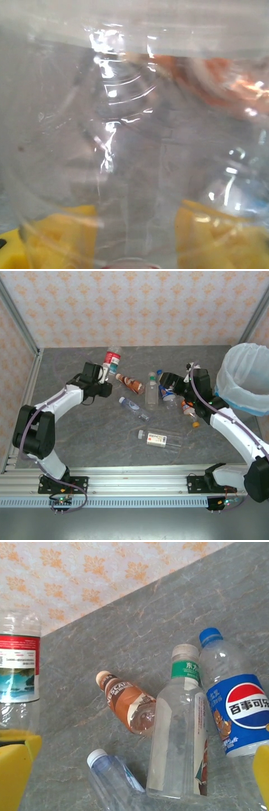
In this image, the Pepsi bottle at [246, 701] sits on the gripper's right.
The Pepsi bottle at [246, 701] appears at a camera distance of 23.8 cm.
